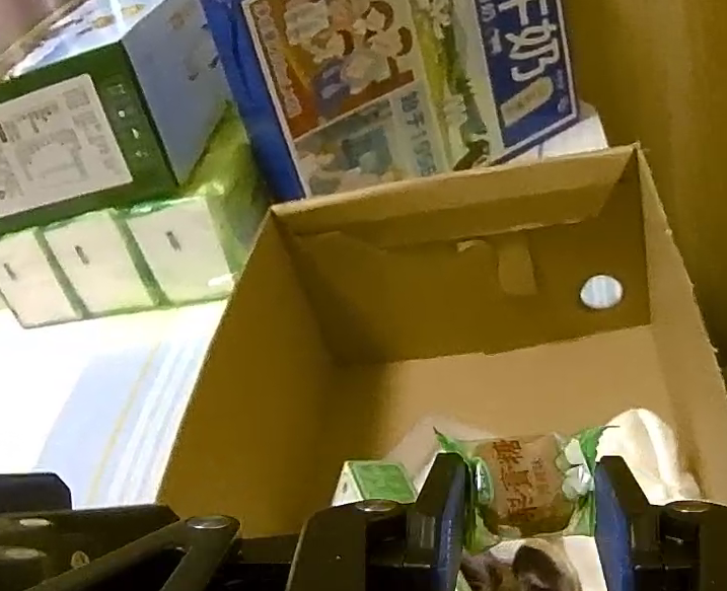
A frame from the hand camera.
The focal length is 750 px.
(1) Which one is farther, camera-wise: the green-ended snack packet seen at <521, 484> or pixel <622, 96>?
[a] the green-ended snack packet seen at <521, 484> [b] pixel <622, 96>
Solution: [b] pixel <622, 96>
(2) Find the real distance, not the image one, between pixel <501, 194> and the green-ended snack packet seen at <521, 484>.
[a] 51.5 centimetres [b] 93.6 centimetres [c] 28.4 centimetres [d] 170.1 centimetres
Solution: [c] 28.4 centimetres
(3) Camera-to-pixel <637, 218> range?
[a] 85.3 centimetres [b] 40.3 centimetres
Solution: [b] 40.3 centimetres
